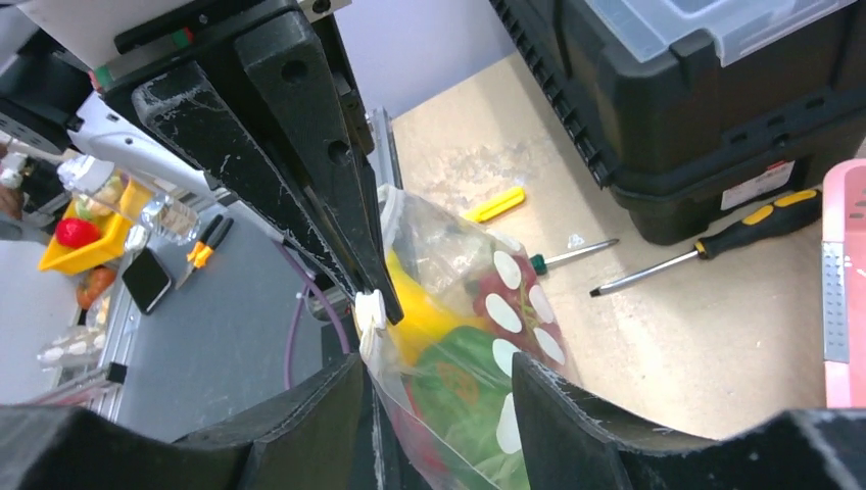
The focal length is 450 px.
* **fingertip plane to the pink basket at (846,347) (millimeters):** 63
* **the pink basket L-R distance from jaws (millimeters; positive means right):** 238
